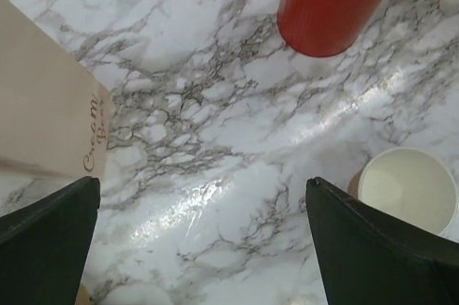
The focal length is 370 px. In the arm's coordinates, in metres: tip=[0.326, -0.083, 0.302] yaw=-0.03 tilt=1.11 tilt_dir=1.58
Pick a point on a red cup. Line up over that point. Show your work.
Red cup: pixel (325, 11)
Going straight down, the gripper lands at: (228, 211)
Error right in the image ~ 0.100 m
Error up in the image ~ 0.186 m
Image right, in the arm's axes = (cos(yaw), sin(yaw)) = (cos(-0.03), sin(-0.03)) = (1.000, -0.030)
Image up, in the arm's axes = (-sin(yaw), cos(yaw)) = (0.030, 1.000)
Move = error right * image right + error up * image up = 0.100 * (1.000, -0.030) + 0.186 * (0.030, 1.000) = (0.106, 0.183) m
Target = tip + move = (0.326, -0.083) + (0.106, 0.183) = (0.432, 0.100) m
Length of the move = sqrt(0.106**2 + 0.183**2) = 0.211 m
Lined up before the move (within 0.02 m)? 0.211 >= 0.02, so no
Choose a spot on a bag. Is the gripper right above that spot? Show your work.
Bag: pixel (7, 101)
Going straight down, the gripper lands at: (228, 211)
Error right in the image ~ -0.154 m
Error up in the image ~ 0.071 m
Image right, in the arm's axes = (cos(yaw), sin(yaw)) = (cos(-0.03), sin(-0.03)) = (1.000, -0.030)
Image up, in the arm's axes = (-sin(yaw), cos(yaw)) = (0.030, 1.000)
Move = error right * image right + error up * image up = -0.154 * (1.000, -0.030) + 0.071 * (0.030, 1.000) = (-0.152, 0.076) m
Target = tip + move = (0.326, -0.083) + (-0.152, 0.076) = (0.174, -0.007) m
Length of the move = sqrt((-0.152)**2 + 0.076**2) = 0.170 m
Lined up (within 0.02 m)? 0.170 >= 0.02, so no
